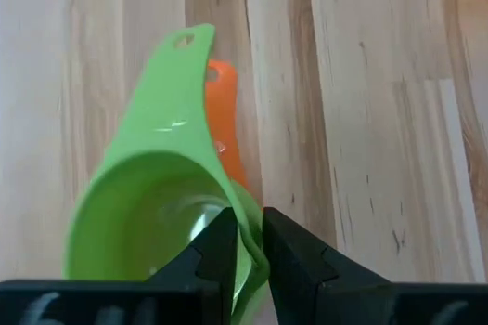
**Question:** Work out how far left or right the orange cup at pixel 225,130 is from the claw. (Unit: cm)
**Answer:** Left 1.0 centimeters.

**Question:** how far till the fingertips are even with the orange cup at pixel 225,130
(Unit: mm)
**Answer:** Around 95 millimeters.

